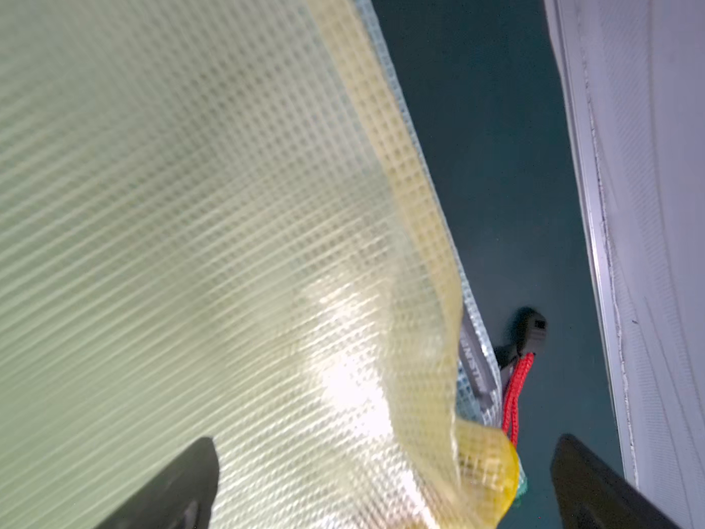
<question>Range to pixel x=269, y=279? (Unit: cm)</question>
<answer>11.0cm</answer>
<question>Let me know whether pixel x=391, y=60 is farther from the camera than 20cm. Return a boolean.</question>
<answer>False</answer>
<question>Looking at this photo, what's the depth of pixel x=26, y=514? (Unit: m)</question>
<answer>0.112m</answer>
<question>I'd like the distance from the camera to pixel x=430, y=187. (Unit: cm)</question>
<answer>11.5cm</answer>
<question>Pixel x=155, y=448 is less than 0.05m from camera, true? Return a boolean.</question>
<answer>False</answer>
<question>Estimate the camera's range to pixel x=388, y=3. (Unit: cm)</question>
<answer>9.7cm</answer>
